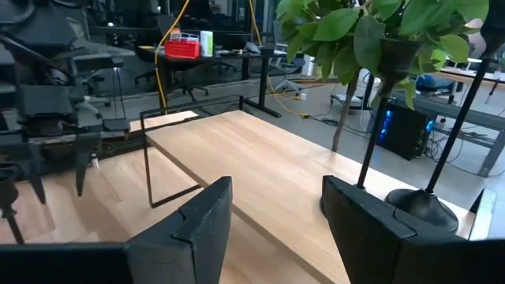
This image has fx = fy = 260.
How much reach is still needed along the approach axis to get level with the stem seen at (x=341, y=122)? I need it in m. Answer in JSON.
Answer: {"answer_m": 0.265}
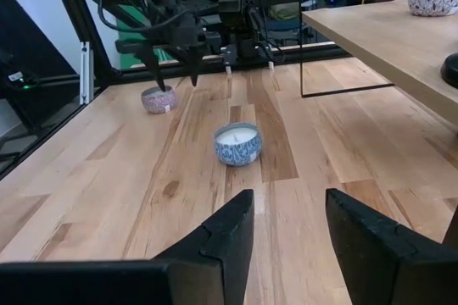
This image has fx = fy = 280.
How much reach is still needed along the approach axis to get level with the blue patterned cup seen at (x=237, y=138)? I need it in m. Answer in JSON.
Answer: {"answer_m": 0.244}
